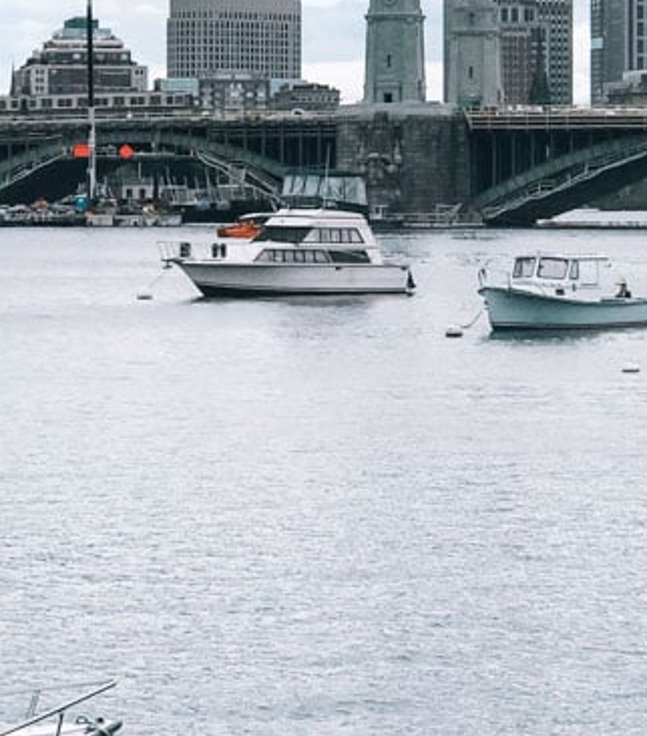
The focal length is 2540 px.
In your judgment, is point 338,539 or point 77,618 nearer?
point 77,618

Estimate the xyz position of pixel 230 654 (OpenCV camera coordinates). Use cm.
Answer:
(-170, 521, 4643)

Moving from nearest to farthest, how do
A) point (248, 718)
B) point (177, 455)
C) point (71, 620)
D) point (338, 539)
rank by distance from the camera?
point (248, 718)
point (71, 620)
point (338, 539)
point (177, 455)

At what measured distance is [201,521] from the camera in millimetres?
63352

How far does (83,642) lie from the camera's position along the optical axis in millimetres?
47300

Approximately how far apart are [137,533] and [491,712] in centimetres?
2033

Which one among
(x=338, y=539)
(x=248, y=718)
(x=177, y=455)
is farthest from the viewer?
(x=177, y=455)

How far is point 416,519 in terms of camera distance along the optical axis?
63784 mm

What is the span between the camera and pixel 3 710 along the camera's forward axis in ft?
137

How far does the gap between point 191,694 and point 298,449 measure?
36.7 meters

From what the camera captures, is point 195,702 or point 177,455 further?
point 177,455

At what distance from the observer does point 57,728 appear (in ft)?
104

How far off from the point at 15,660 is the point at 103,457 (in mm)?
31356

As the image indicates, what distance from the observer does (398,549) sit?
5892 centimetres

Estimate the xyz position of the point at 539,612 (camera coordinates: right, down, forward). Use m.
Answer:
(4.28, 4.85, 50.98)

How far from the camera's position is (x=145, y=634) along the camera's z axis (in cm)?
4823

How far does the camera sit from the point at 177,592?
5296cm

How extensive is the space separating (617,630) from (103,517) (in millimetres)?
18394

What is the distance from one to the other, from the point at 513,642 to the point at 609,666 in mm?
2517

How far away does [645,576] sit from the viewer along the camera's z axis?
55631 mm

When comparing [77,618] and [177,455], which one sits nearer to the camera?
[77,618]

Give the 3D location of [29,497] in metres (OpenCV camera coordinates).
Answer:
(-7.86, 3.46, 67.78)

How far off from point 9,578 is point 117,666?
9941 mm
